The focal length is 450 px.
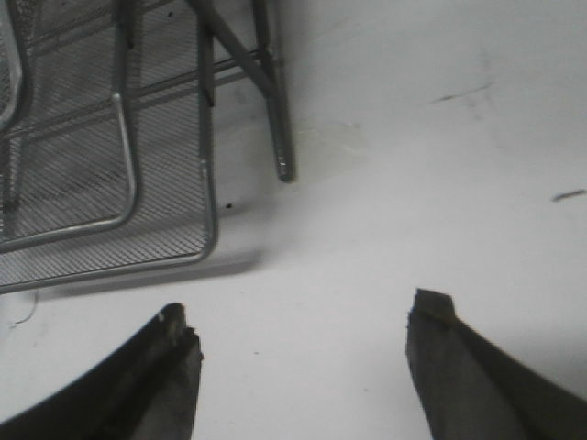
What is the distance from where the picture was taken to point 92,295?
35.0 cm

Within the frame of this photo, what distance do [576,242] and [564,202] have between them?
2.1 centimetres

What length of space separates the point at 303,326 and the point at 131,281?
0.470 ft

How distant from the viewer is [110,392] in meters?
0.074

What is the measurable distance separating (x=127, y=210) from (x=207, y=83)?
0.287ft

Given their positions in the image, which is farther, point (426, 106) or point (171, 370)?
point (426, 106)

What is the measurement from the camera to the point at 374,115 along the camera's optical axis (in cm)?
28.6

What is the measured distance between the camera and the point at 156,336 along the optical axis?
93 mm

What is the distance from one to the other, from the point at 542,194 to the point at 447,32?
117 millimetres

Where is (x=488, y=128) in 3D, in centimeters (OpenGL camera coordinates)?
(11.0, 4.5, -25.4)

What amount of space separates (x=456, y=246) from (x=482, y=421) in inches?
7.13

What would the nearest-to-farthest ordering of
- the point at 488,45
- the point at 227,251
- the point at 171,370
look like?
the point at 171,370 → the point at 488,45 → the point at 227,251

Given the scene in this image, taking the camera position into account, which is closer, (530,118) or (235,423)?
(530,118)

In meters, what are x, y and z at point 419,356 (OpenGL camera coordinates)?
(0.029, -0.033, -0.103)

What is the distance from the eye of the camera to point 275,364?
270mm

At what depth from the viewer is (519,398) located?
6.9 cm

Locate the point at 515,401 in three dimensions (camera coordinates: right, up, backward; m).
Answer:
(0.034, -0.029, -0.068)

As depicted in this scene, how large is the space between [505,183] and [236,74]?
8.14 inches

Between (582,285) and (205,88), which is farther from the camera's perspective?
(205,88)

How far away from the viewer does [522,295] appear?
224mm

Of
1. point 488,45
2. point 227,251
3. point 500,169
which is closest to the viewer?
point 500,169

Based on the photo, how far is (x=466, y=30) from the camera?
276 millimetres

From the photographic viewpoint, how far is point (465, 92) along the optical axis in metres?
0.265
